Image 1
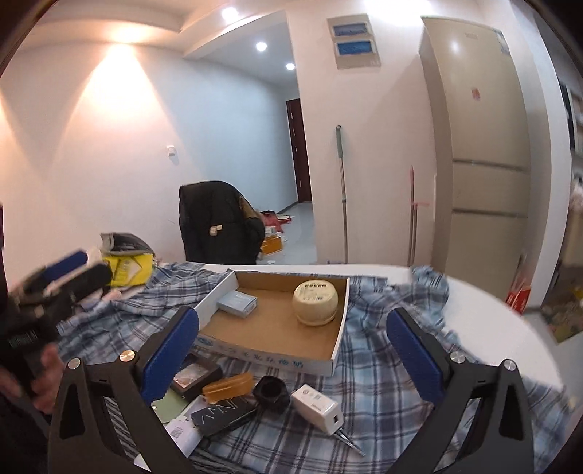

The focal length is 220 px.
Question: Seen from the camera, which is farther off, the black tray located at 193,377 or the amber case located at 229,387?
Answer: black tray

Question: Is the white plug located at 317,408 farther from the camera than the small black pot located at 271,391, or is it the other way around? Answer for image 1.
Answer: small black pot

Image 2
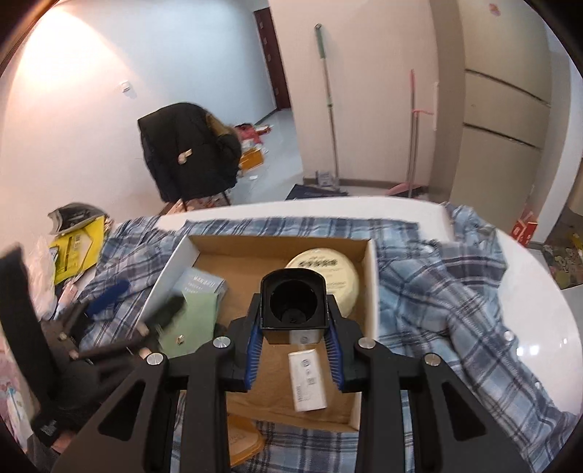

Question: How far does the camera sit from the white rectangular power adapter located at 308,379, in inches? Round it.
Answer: 6

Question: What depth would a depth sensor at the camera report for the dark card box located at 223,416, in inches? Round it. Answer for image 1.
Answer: 7

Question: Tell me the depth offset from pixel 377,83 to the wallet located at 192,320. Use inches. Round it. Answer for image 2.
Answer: -31

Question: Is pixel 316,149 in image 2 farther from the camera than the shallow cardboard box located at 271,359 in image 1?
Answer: yes

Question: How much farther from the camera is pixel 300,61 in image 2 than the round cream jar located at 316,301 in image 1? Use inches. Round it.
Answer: 28

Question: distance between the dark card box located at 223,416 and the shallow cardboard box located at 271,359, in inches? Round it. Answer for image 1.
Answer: 4

